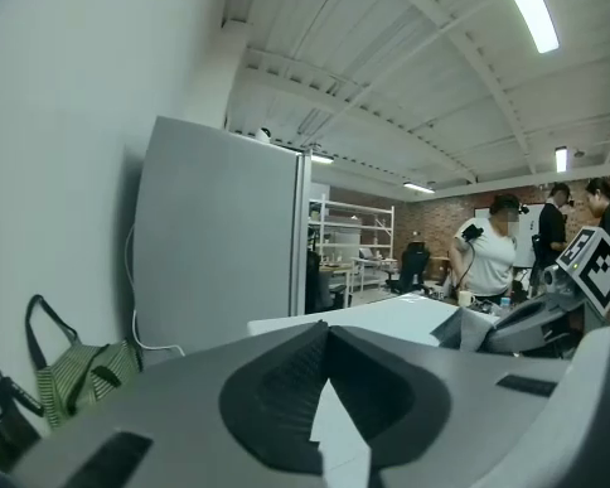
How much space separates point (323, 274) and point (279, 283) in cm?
113.0

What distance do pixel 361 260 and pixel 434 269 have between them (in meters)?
2.348

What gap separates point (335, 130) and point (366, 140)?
63.9 centimetres

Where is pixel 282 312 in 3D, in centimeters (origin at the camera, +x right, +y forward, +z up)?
(-8.5, 70.5, -25.8)

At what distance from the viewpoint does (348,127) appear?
2722 mm

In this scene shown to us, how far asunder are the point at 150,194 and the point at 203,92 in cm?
112.3

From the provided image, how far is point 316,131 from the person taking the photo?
2.843 meters

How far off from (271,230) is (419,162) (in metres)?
4.317

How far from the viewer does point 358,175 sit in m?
4.433

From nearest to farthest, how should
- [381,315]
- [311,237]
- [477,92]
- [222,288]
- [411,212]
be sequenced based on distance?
[381,315]
[222,288]
[477,92]
[311,237]
[411,212]

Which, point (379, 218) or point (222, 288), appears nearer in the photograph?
point (222, 288)

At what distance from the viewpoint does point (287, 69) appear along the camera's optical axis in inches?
65.09

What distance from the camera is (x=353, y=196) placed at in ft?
15.147

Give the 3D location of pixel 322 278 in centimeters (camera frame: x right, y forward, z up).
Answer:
(15.7, 177.5, -32.3)

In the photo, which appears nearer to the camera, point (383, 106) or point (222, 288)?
point (222, 288)

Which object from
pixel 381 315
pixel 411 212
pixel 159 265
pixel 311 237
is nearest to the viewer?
pixel 381 315

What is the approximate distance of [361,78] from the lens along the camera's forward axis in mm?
1660

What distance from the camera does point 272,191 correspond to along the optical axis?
2.162 feet

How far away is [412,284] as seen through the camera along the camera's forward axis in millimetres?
2679

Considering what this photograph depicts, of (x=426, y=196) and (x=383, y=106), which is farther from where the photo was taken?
(x=426, y=196)

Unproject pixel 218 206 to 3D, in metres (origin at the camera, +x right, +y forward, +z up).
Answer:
(-0.275, 0.573, 0.116)

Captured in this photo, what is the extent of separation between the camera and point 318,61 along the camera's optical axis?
1491mm

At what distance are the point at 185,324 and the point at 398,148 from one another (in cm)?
397.8
